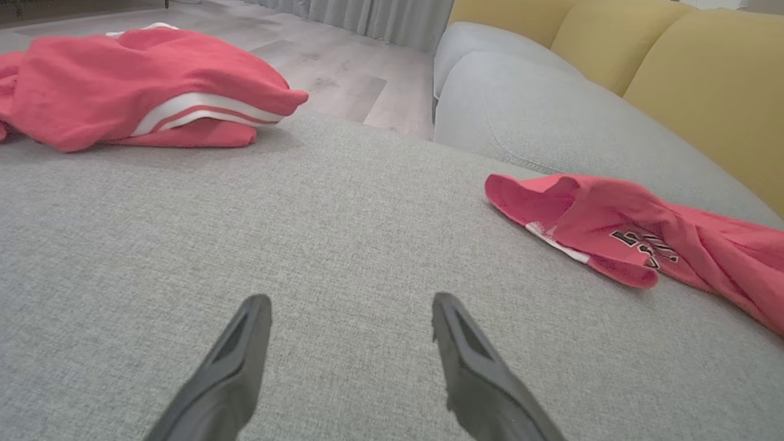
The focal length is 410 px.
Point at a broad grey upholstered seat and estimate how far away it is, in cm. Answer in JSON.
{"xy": [37, 273], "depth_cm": 18.3}
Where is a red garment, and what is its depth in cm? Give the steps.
Pixel: (155, 86)
Edges: (113, 36), (116, 143)
Size in pixels = √((116 - 113)² + (143 - 36)²) = 107 px
True size ≈ 6.9 cm
Depth = focal length × true size / size in pixels = 410 × 6.9 / 107 = 26.4 cm
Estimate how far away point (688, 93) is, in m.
1.08
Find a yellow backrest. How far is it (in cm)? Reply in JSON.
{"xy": [757, 82], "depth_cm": 85.6}
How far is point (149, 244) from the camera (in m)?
0.21
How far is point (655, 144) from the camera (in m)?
0.73
